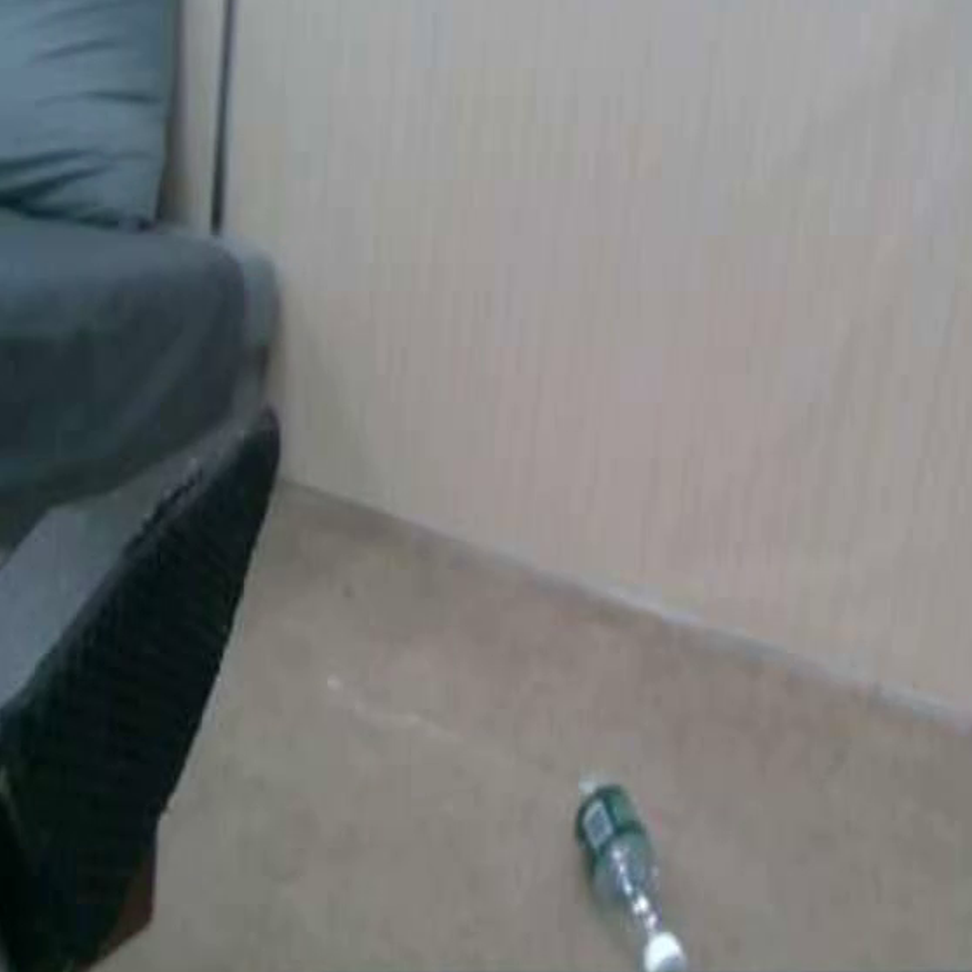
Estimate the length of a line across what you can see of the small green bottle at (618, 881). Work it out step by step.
Real size ≈ 6.1 cm
Edges: (593, 890), (660, 869)
Apparent size = sqrt((660 - 593)^2 + (890 - 869)^2) = 70 px
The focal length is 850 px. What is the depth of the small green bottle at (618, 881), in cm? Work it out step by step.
Depth = focal length * real size / apparent size = 850 * 6.1 / 70 = 74.1 cm
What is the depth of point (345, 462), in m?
1.393
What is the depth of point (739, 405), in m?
1.183
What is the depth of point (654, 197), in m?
1.173
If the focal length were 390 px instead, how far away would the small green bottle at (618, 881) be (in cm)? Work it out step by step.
Depth = focal length * real size / apparent size = 390 * 6.1 / 70 = 34.0 cm
